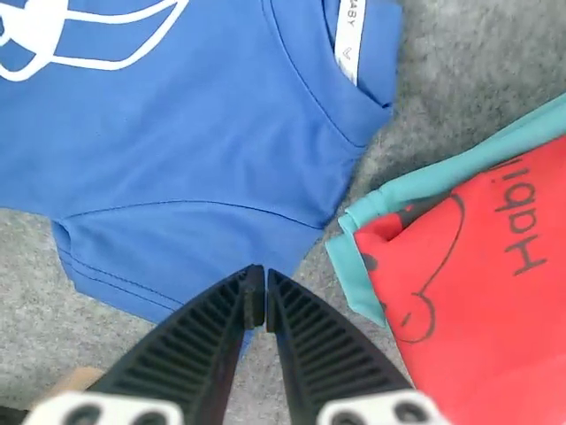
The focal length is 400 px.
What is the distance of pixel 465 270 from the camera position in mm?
187

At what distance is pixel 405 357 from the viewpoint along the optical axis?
0.193m

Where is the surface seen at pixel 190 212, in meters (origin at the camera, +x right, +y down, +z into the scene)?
(-0.054, 0.000, 0.211)

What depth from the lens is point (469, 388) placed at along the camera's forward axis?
19.4 centimetres

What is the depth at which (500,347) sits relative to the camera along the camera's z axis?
0.193m

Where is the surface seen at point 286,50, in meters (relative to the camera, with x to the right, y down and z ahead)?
(-0.003, -0.071, 0.176)

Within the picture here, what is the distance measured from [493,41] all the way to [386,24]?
0.209 ft

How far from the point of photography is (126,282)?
0.223 m

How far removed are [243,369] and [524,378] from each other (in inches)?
6.48

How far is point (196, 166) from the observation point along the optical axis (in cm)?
20.3

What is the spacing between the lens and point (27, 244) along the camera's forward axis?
229 mm

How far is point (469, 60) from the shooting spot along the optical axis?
19.5 centimetres

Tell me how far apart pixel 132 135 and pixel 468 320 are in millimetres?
186

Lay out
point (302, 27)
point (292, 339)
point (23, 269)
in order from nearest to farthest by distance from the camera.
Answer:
point (292, 339), point (302, 27), point (23, 269)

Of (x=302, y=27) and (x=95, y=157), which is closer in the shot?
(x=302, y=27)

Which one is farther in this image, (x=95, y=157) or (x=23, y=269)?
(x=23, y=269)

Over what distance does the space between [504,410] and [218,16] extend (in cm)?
23.0
